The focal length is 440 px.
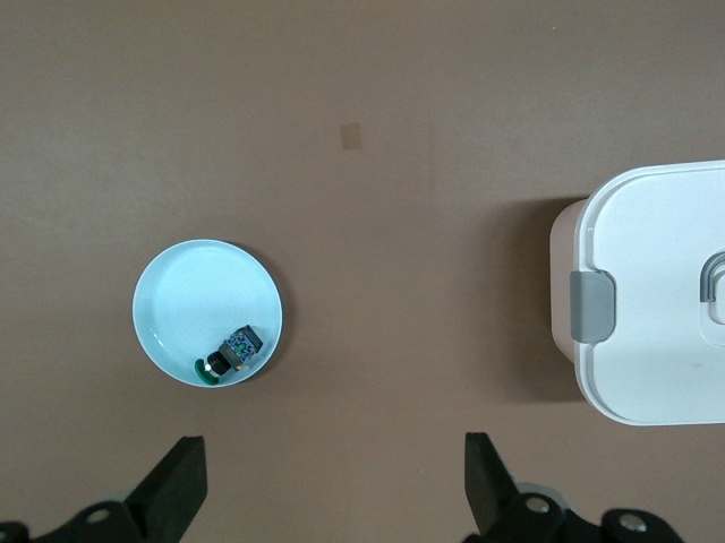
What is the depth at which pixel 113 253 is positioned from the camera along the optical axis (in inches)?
21.61

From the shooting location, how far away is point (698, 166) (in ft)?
1.22

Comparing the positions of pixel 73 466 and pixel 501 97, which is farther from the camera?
pixel 73 466

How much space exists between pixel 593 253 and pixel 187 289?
1.496 feet

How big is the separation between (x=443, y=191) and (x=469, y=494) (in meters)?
0.43

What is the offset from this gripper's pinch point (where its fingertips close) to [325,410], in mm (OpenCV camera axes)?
(-42, 111, 402)

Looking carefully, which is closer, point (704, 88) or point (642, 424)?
point (642, 424)

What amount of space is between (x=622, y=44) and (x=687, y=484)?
555mm

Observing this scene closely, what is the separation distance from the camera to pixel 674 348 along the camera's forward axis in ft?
1.26

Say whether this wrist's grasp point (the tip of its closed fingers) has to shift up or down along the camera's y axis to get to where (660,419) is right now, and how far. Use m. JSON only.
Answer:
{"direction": "down", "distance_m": 0.067}

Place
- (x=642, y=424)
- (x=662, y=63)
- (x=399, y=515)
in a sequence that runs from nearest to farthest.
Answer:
(x=642, y=424), (x=662, y=63), (x=399, y=515)

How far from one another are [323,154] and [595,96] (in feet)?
1.07

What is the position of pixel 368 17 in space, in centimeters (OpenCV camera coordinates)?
(0.3, -30.2, 50.7)

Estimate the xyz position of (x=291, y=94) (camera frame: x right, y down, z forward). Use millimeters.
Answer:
(-88, -217, 520)

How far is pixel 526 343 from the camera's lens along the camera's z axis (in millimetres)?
549

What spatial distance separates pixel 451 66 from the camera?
0.51 metres

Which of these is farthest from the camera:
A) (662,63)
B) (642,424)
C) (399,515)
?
(399,515)

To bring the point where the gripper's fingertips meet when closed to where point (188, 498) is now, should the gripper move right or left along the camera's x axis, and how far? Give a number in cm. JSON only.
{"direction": "left", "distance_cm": 4.5}

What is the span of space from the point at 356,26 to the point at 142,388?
52.4 cm

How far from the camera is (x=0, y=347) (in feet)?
1.86

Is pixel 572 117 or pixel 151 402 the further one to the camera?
pixel 151 402

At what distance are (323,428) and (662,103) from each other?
57.1cm

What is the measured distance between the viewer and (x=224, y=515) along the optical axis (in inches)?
23.18

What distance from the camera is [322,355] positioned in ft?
1.83

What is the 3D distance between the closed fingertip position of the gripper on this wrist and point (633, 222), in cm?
33.7

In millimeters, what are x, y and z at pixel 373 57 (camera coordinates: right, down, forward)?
(8, -258, 512)

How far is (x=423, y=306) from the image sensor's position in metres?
0.55
